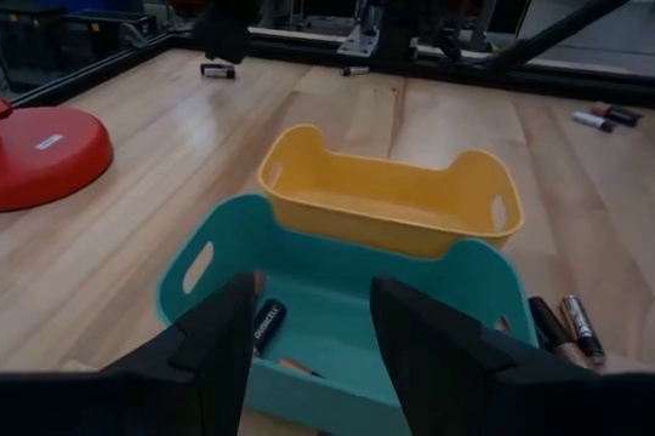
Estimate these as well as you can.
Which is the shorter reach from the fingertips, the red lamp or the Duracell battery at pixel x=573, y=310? the Duracell battery
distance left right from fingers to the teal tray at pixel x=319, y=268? right: 1.6 centimeters
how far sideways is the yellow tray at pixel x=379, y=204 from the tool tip right: 7.2 centimeters
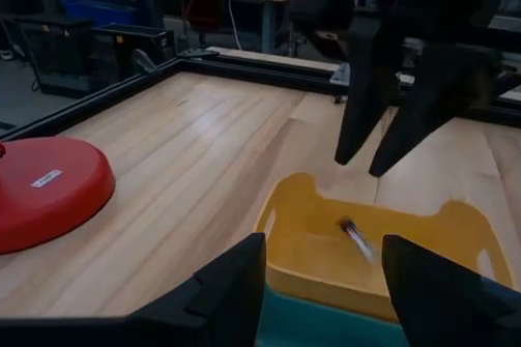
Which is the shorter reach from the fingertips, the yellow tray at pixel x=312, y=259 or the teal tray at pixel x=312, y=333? the teal tray
